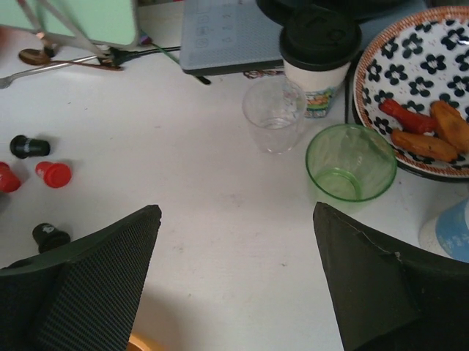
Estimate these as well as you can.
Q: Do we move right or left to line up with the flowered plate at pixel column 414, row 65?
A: Right.
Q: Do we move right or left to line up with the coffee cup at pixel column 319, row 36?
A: Right.
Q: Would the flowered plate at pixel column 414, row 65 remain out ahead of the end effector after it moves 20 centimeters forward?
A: Yep.
